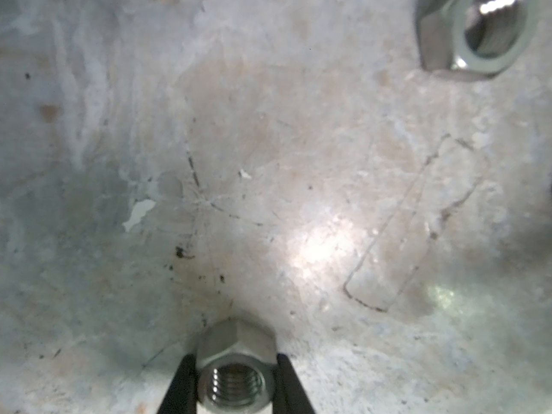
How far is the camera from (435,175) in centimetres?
9.4

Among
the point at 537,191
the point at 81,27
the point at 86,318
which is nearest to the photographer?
the point at 81,27

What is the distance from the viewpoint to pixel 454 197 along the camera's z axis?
97 millimetres

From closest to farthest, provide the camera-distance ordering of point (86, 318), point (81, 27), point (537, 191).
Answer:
point (81, 27) → point (86, 318) → point (537, 191)

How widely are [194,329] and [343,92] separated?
79 mm

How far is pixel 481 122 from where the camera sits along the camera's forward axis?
0.302ft

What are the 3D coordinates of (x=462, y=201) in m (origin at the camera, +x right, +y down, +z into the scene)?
(0.055, -0.002, 0.098)

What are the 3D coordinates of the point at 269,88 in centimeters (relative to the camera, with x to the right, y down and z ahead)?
(-0.2, -2.9, 7.6)

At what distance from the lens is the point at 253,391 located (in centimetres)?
8.9

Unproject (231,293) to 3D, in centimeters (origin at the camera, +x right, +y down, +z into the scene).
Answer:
(-1.5, 2.5, 9.0)

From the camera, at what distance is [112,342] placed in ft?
0.282

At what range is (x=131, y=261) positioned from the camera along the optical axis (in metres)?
0.080

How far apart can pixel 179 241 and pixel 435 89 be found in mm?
81

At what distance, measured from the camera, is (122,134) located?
0.070 m

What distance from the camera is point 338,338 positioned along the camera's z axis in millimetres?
103

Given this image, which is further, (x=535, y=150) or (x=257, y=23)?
(x=535, y=150)

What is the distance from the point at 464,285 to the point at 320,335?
0.165ft

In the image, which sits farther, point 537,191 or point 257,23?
point 537,191

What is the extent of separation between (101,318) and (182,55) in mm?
75

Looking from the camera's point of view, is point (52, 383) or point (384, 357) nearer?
point (52, 383)

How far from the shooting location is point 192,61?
0.070 meters

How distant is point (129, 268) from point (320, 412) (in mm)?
85

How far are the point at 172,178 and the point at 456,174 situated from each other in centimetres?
8.3
